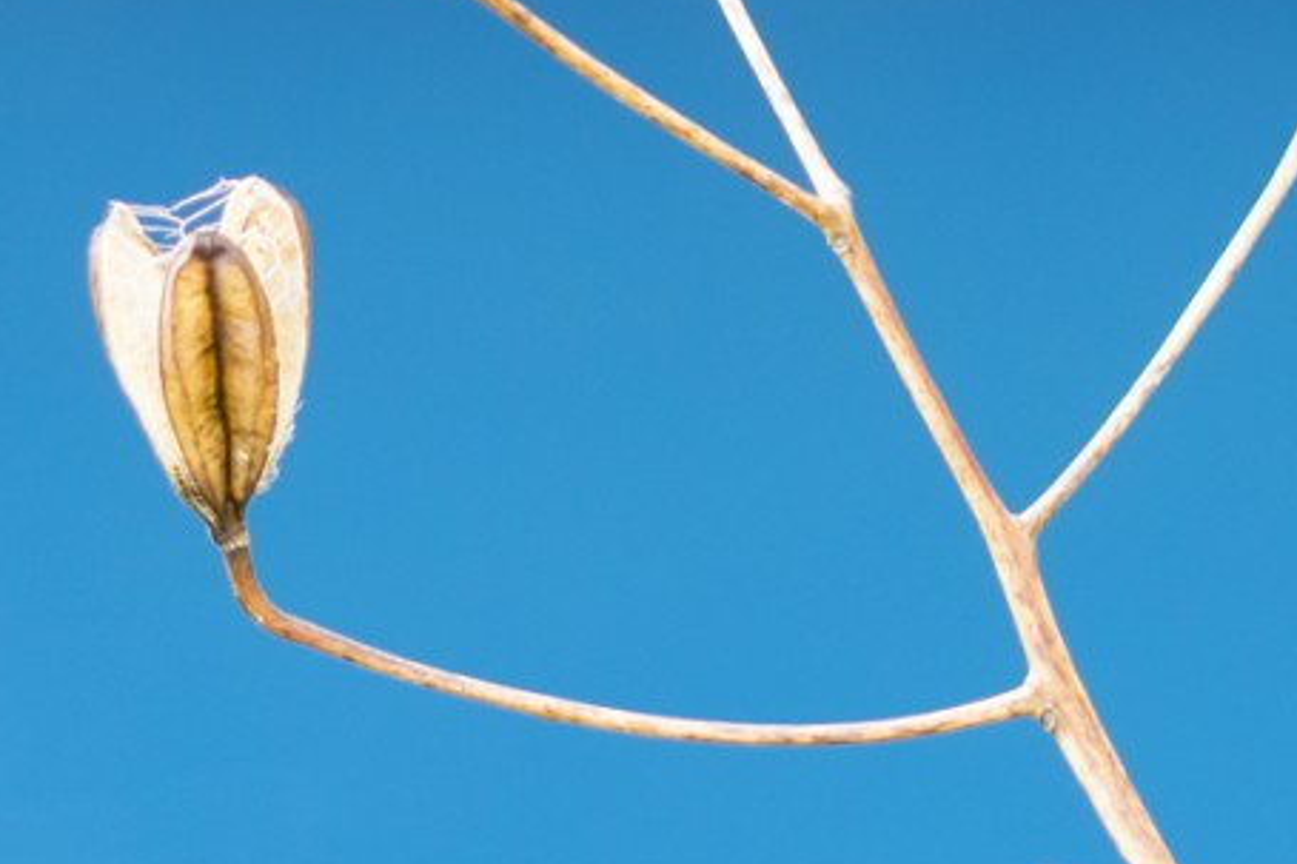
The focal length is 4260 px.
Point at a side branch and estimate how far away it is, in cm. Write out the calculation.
Position in the image: (602, 711)
Opposite edges: (240, 605), (1033, 711)
Size in the image = √((1033 - 240)² + (711 - 605)²) = 800 px
True size ≈ 6.6 cm
Distance from the camera = focal length · true size / size in the image = 4260 · 6.6 / 800 = 35.1 cm
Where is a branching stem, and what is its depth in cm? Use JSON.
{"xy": [1047, 682], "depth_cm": 35.5}
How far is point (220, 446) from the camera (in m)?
0.36
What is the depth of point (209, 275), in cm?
35.8
